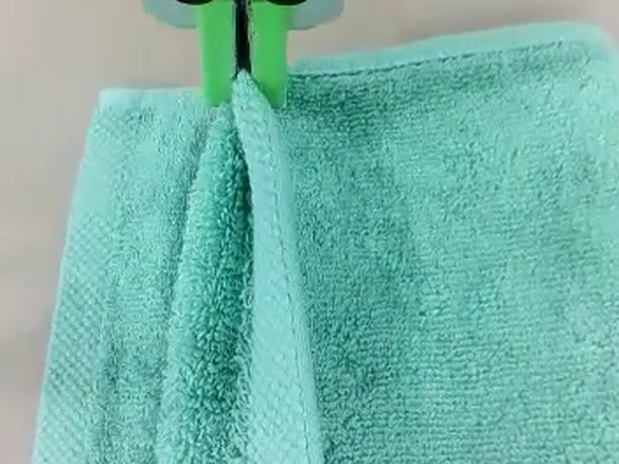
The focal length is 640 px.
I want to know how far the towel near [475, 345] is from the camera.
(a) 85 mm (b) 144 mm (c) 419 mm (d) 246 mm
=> b
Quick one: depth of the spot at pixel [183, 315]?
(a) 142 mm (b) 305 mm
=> a
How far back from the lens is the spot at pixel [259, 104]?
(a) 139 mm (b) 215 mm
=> a
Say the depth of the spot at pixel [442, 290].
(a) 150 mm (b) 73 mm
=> a
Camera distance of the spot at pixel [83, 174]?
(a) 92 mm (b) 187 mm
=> b
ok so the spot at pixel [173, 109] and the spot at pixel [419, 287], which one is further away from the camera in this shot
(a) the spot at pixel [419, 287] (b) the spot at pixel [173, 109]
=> b
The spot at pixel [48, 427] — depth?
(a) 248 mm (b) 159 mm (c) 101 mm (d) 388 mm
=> b
